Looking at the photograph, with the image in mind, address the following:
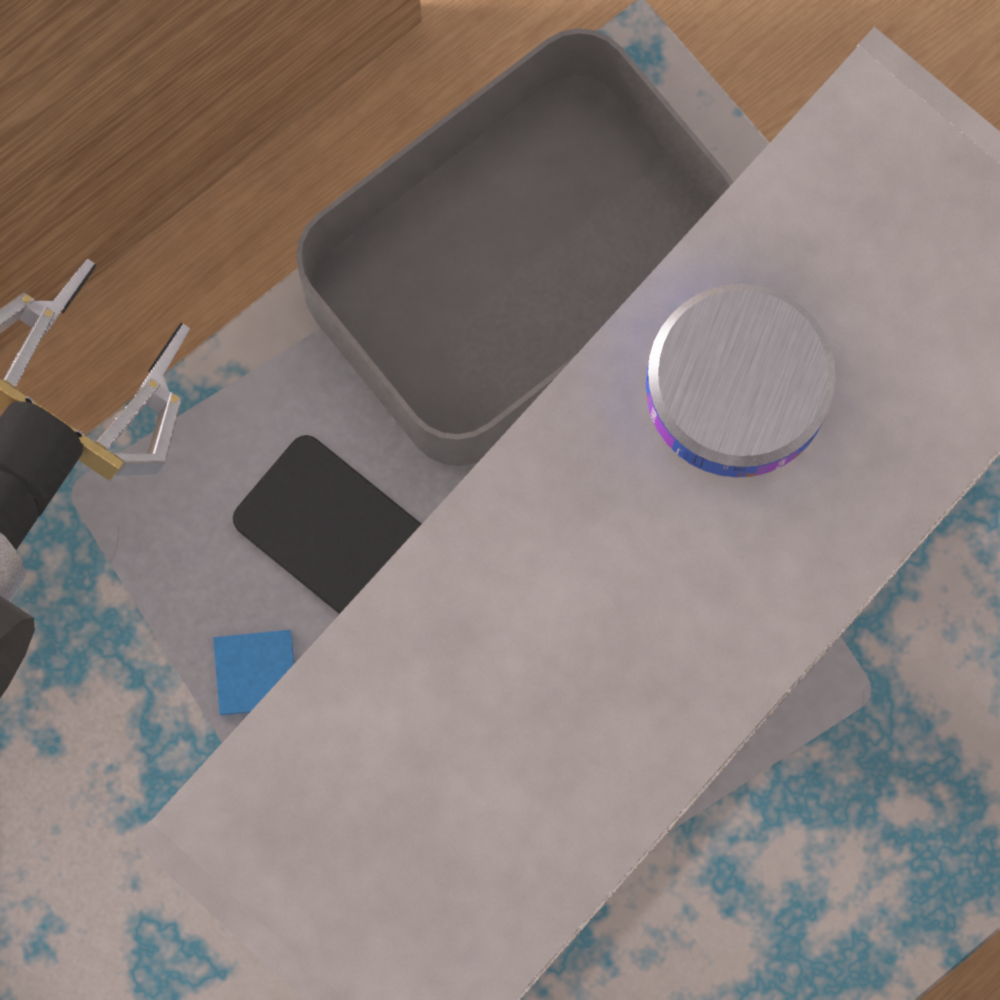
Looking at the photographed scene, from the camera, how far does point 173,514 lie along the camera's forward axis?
6.190 ft

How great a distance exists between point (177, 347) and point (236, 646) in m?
0.219

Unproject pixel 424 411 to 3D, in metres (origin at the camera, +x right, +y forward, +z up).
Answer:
(-0.049, 1.896, 0.057)

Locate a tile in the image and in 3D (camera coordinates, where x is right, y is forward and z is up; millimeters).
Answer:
(250,667), at (-157, 1861, -106)

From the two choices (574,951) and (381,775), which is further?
(574,951)

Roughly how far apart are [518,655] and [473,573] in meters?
0.043

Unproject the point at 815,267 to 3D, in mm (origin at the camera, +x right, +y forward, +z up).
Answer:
(148, 1380, 109)

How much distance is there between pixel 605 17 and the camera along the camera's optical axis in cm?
263.0

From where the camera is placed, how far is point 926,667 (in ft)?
6.138

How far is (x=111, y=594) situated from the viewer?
1879mm

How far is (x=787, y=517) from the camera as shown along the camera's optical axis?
135.8 cm

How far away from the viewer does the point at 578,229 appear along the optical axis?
1918 mm

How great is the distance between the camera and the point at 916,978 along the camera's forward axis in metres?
1.835

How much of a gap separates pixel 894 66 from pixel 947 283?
0.108m

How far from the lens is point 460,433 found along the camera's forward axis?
6.212 ft

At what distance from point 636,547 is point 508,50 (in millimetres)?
1338
